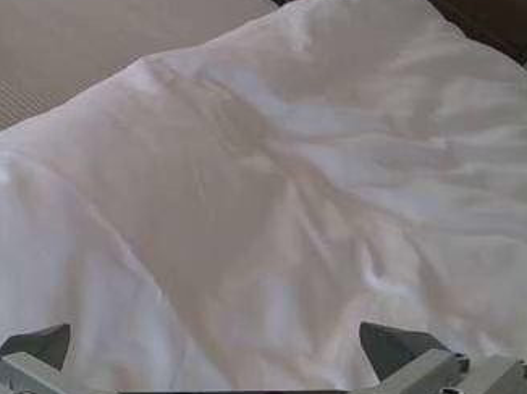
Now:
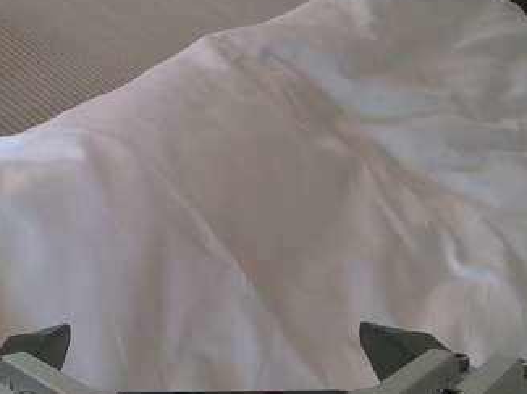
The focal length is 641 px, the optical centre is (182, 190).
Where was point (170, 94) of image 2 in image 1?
[99, 117]
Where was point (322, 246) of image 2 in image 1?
[241, 261]
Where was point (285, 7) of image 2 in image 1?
[234, 24]
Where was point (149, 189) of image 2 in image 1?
[71, 210]
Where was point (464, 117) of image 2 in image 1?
[393, 136]
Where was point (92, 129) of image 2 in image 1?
[20, 152]
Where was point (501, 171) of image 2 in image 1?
[425, 188]
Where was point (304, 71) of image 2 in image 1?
[238, 93]
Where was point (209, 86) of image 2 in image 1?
[139, 109]
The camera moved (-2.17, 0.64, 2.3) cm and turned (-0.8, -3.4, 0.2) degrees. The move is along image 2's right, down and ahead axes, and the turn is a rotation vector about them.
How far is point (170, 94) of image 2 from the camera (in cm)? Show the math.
Match in image 1: (99, 117)
Lens distortion: small
With the camera's turn undone = (99, 117) rotated by (0.8, 3.4, -0.2) degrees = (137, 109)
Disparity in x = 137 - 170 = -33 px
Pixels from centre = 137 - 182 = -45 px
Depth = (focal length * move right - pixels from centre * move ahead) / disparity = (641 * (-2.17) - (-45) * 2.3) / (-33) = (-1390.97 - (-103.5)) / (-33) = -1287.47 / (-33) = 39.0 cm
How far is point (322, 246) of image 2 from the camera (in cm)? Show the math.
Match in image 1: (241, 261)
Lens distortion: small
With the camera's turn undone = (241, 261) rotated by (0.8, 3.4, -0.2) degrees = (280, 252)
Disparity in x = 280 - 322 = -42 px
Pixels from centre = 280 - 182 = 98 px
Depth = (focal length * move right - pixels from centre * move ahead) / disparity = (641 * (-2.17) - 98 * 2.3) / (-42) = (-1390.97 - 225.4) / (-42) = -1616.37 / (-42) = 38.5 cm
